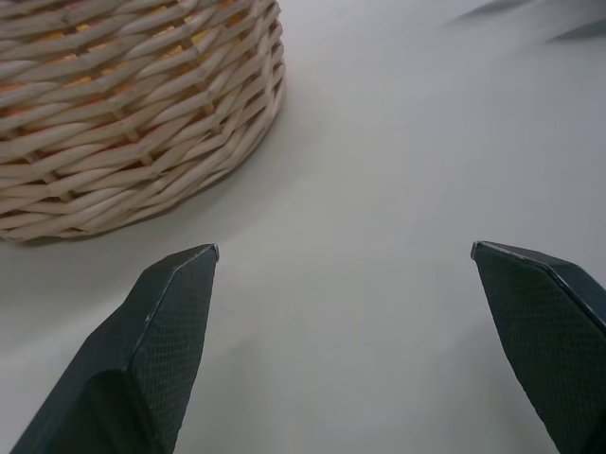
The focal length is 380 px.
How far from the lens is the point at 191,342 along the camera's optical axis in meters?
0.080

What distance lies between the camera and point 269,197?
0.567 ft

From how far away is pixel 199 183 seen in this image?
0.172 meters

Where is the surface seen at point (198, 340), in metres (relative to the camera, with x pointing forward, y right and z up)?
(0.084, -0.024, -0.025)

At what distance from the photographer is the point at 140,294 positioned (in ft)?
0.223

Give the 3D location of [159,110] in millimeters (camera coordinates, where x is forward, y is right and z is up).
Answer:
(139, -54, 44)

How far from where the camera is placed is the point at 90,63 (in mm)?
120

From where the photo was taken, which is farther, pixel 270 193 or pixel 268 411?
pixel 270 193

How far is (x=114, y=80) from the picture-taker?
126mm

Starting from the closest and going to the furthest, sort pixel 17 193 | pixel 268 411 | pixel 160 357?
pixel 160 357 → pixel 268 411 → pixel 17 193

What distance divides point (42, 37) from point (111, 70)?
2.0 cm

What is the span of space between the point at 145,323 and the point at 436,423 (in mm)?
73

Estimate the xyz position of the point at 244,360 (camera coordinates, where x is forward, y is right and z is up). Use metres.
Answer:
(0.108, -0.017, -0.038)

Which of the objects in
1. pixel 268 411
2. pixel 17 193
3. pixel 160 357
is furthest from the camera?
pixel 17 193

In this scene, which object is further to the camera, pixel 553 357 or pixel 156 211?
pixel 156 211

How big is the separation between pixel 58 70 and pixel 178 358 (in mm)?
105

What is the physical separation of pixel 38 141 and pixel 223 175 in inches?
3.07

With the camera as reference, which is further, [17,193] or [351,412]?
[17,193]

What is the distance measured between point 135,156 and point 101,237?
0.046 metres

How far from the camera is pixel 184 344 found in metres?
0.075

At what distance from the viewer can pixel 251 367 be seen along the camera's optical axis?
0.107 metres

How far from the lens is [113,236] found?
0.166 meters
